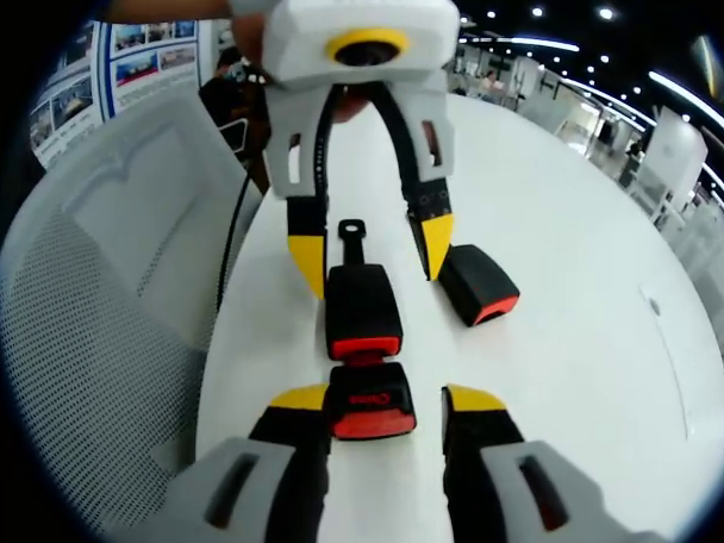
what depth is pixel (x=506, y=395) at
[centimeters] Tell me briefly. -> Pixel (x=506, y=395) has a depth from the camera of 15.2 cm.
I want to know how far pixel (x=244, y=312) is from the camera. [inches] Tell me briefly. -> The camera is separated from pixel (x=244, y=312) by 7.7 in.
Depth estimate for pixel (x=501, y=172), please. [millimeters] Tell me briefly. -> Pixel (x=501, y=172) has a depth from the camera of 415 mm.
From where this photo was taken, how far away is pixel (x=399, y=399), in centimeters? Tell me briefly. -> Pixel (x=399, y=399) lies at roughly 12.7 cm from the camera.
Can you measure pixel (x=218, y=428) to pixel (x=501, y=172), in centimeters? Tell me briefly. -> Going straight from pixel (x=218, y=428) to pixel (x=501, y=172) covers 56.3 cm.
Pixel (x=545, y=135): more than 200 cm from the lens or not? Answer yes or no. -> No.
